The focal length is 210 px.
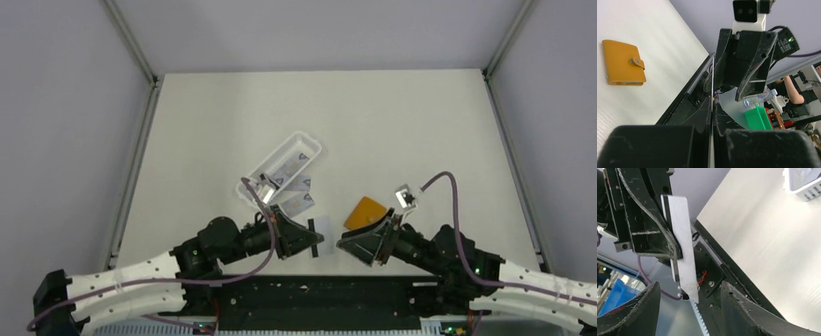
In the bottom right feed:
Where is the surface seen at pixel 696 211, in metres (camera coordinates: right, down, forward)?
(-0.049, -0.154, 0.813)

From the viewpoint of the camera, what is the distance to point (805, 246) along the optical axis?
35.1cm

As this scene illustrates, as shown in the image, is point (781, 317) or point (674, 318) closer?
point (781, 317)

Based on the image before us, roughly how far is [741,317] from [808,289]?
0.859 feet

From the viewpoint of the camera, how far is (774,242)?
0.408 meters

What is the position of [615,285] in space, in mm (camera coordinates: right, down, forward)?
(-329, 118, 711)

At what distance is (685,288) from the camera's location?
0.184m

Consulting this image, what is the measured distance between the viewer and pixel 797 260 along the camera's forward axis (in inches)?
13.76

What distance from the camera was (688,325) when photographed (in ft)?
1.606

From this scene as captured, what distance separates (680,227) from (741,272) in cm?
29.7

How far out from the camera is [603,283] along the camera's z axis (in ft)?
4.330

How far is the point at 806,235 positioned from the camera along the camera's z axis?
0.359m

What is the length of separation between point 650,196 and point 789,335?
178 millimetres

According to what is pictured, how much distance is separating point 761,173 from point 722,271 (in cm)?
27.8

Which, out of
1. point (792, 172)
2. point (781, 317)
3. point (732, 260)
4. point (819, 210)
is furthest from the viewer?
point (732, 260)

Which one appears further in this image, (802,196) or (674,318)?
(674,318)

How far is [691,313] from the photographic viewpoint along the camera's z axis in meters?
0.502

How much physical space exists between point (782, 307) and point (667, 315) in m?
0.361

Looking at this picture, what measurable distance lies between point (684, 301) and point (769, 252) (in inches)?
10.37

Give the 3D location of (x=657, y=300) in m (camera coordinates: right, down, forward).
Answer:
(-0.034, 0.032, 0.137)

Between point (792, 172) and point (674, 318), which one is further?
point (674, 318)

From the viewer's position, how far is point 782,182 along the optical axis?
470mm

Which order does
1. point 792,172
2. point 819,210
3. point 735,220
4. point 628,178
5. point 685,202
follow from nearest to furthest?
1. point 685,202
2. point 628,178
3. point 819,210
4. point 792,172
5. point 735,220
